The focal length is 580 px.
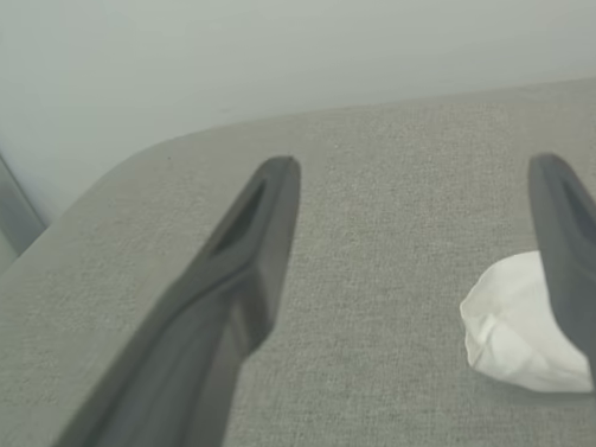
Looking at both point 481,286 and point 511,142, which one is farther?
point 511,142

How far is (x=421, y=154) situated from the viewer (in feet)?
1.247

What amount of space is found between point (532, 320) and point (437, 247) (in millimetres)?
94

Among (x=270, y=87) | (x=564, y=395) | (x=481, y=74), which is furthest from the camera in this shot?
(x=270, y=87)

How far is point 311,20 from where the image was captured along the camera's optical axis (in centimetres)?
61.7

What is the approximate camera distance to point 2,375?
352 mm

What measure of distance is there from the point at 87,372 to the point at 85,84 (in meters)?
0.523

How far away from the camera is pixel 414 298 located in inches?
11.01

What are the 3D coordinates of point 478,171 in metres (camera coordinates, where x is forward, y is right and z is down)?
(0.342, 0.107, -0.031)

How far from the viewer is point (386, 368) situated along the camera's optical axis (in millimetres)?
255

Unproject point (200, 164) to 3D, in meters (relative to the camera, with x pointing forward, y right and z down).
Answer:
(0.477, -0.074, -0.048)

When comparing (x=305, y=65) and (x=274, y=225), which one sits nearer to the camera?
(x=274, y=225)

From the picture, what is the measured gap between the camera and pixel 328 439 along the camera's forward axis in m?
0.243

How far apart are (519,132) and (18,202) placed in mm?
745

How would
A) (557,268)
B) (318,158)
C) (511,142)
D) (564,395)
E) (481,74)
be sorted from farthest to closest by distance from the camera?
1. (481,74)
2. (318,158)
3. (511,142)
4. (564,395)
5. (557,268)

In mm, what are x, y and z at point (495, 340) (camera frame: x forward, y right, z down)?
(212, 71, 44)

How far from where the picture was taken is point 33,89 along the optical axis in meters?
0.789

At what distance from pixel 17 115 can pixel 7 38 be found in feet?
0.364

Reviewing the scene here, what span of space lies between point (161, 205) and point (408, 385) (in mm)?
250

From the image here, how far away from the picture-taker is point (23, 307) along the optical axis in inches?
15.70

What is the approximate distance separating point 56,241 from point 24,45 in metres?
0.399

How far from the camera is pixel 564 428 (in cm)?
20.7

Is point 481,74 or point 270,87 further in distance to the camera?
point 270,87
